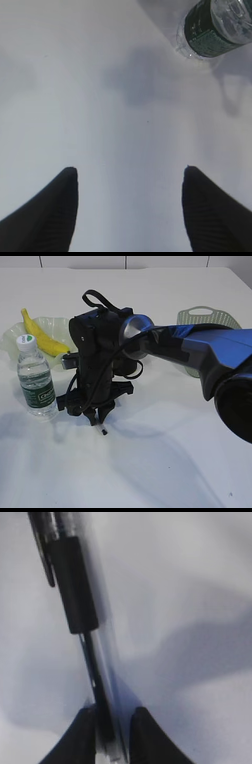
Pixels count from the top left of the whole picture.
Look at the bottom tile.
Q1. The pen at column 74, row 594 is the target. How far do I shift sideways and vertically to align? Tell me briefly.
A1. It needs 0.4 inches to the left and 1.9 inches up.

